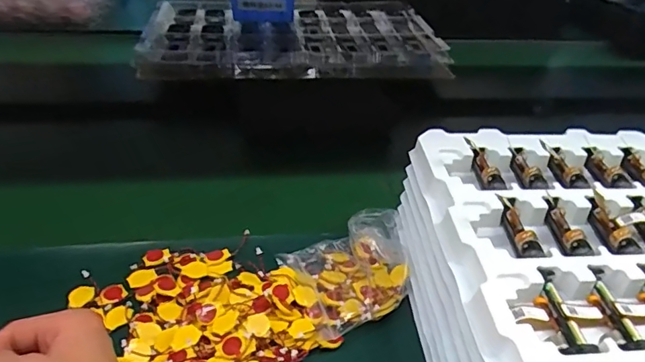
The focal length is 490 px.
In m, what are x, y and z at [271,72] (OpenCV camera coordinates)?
(-0.078, -0.167, 0.759)

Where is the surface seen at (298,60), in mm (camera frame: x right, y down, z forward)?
(-37, -191, 780)

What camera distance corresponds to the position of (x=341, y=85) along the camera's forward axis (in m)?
0.786

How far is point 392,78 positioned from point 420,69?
4.9cm

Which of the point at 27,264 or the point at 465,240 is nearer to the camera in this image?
the point at 465,240

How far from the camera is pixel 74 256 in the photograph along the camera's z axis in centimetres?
46.7

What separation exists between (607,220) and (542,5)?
34.38 inches

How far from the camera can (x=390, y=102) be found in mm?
781

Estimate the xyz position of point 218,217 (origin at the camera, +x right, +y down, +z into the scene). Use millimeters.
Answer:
(-149, 53, 718)

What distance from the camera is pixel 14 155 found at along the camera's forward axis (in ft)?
2.532

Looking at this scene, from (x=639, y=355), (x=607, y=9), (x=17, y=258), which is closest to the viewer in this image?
(x=639, y=355)

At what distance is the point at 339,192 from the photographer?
726 mm

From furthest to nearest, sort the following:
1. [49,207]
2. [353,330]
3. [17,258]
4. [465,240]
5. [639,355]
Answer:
[49,207] → [17,258] → [353,330] → [465,240] → [639,355]

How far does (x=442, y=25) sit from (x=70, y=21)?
81.4cm

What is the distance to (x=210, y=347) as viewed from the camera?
1.310 ft

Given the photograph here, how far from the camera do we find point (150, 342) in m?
0.408

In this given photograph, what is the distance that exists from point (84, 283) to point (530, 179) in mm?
400

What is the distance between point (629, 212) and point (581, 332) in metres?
0.127

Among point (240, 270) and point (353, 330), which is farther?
point (240, 270)

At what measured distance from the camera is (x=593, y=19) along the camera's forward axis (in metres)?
1.086

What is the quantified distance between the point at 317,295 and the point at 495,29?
916mm

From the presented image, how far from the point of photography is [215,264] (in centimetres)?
48.2

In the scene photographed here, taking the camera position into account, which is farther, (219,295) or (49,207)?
(49,207)
